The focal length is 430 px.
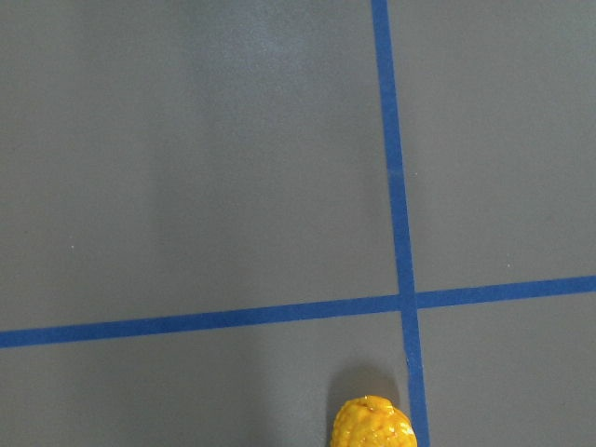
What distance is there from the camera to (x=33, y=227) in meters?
0.261

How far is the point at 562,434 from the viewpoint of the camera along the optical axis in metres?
0.266

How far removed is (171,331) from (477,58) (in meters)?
0.255

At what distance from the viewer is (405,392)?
0.868 ft

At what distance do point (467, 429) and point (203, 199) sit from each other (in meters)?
0.216

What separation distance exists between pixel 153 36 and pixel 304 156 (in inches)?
4.69

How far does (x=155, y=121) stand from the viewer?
264 mm

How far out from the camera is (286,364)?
10.36 inches

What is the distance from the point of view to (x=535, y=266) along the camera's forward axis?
268mm

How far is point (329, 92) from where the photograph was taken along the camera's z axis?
26.7 cm

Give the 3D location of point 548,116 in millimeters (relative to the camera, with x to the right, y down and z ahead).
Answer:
(158, -66, 271)

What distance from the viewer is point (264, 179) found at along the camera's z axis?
10.44 inches

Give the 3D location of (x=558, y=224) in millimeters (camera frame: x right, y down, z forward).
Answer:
(163, 2, 269)

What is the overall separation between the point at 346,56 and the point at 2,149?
8.63 inches

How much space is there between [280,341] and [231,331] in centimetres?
3.1

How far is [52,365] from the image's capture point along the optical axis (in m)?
0.259

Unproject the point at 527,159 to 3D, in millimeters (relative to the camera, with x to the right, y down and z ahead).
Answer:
(144, -39, 270)

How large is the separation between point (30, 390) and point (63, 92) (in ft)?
0.598
